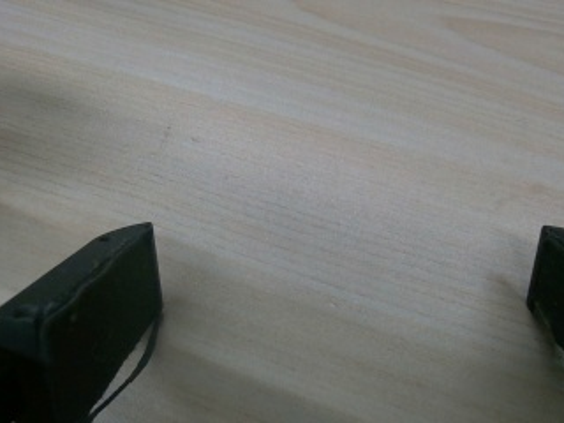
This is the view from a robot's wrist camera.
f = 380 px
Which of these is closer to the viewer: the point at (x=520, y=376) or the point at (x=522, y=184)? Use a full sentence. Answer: In the comparison between the point at (x=520, y=376) and the point at (x=522, y=184), the closer to the camera is the point at (x=520, y=376).
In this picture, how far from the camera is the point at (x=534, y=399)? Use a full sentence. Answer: The estimated depth of the point at (x=534, y=399) from the camera is 9.2 cm.
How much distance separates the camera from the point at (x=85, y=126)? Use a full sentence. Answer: In this image, the depth of the point at (x=85, y=126) is roughly 13.7 cm.
